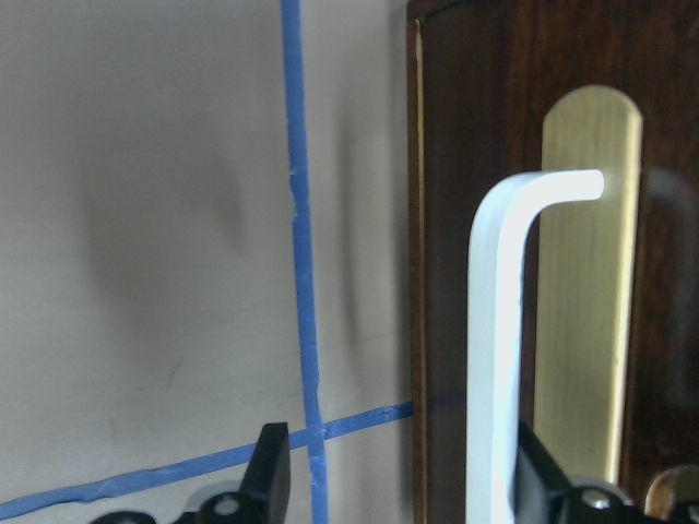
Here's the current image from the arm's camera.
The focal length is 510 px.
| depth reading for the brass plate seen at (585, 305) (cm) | 13.4 |
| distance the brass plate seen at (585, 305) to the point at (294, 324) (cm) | 16.7 |
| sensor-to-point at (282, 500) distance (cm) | 14.2 |
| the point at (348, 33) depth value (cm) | 25.9 |
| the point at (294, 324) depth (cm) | 27.1 |
